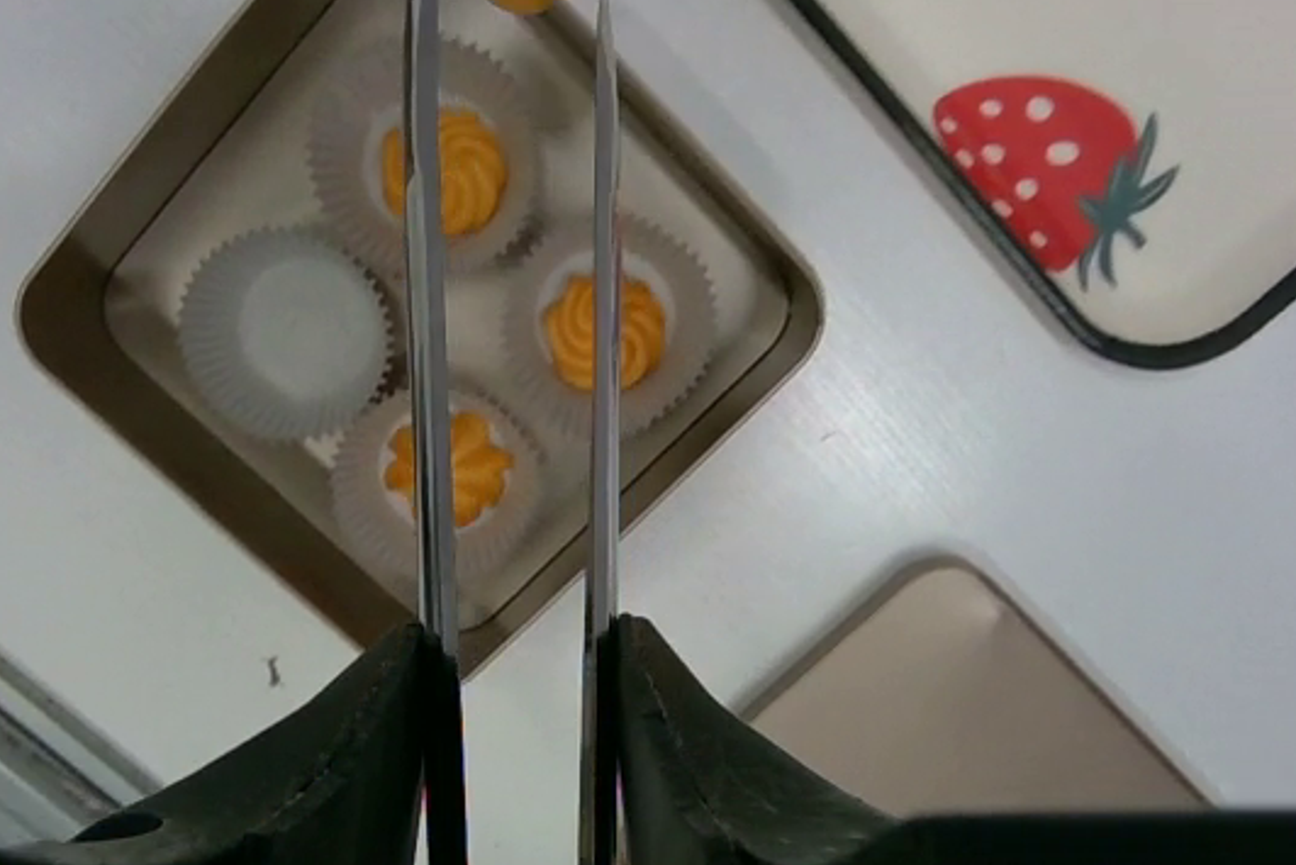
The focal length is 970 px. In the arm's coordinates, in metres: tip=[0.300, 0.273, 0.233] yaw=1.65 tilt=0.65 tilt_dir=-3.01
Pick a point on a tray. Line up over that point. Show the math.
Tray: at (1009, 42)
Spot straight below the gripper: (567, 440)
Offset right in the image ~ 0.145 m
Offset up in the image ~ 0.129 m
Image right, in the arm's axes = (cos(yaw), sin(yaw)) = (cos(1.65), sin(1.65)) = (-0.079, 0.997)
Image up, in the arm's axes = (-sin(yaw), cos(yaw)) = (-0.997, -0.079)
Move = offset right * image right + offset up * image up = 0.145 * (-0.079, 0.997) + 0.129 * (-0.997, -0.079) = (-0.140, 0.134) m
Goal = tip + move = (0.300, 0.273) + (-0.140, 0.134) = (0.160, 0.407) m
Length of the move = sqrt((-0.140)**2 + 0.134**2) = 0.194 m
Lined up before the move (within 0.02 m)? 0.194 >= 0.02, so no
